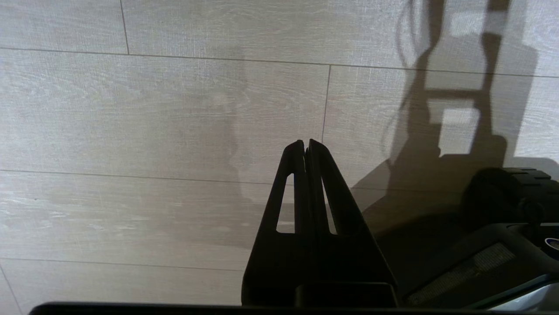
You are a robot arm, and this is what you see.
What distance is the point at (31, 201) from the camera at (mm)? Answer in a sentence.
The distance between the lens and the point at (31, 201) is 510 mm.

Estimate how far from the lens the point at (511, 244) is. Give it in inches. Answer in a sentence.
The range from the camera to the point at (511, 244) is 11.0 in.

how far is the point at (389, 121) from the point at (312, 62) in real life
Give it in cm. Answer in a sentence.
The distance separating the point at (312, 62) and the point at (389, 121) is roughly 14.5 cm.

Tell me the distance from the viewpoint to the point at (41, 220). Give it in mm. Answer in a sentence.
In this image, the depth of the point at (41, 220) is roughly 526 mm.

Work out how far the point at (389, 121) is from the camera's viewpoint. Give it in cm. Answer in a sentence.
Looking through the camera, the point at (389, 121) is about 43.0 cm away.

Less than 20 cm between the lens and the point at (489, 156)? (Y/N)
N

